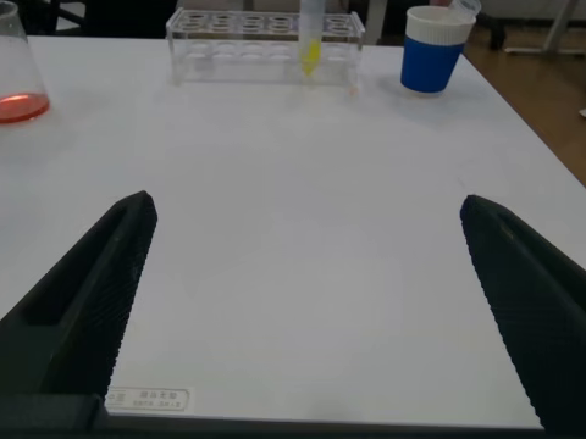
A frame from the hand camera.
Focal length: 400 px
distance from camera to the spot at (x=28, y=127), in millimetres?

I'd say 420 mm.

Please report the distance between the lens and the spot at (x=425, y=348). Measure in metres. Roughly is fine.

It's about 0.25 m away.

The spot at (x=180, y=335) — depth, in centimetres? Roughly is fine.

Maybe 25 cm.

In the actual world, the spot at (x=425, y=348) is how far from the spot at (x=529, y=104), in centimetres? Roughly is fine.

238 cm

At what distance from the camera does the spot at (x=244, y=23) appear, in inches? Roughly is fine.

The spot at (x=244, y=23) sits about 20 in away.

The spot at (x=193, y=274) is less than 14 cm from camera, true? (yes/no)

no

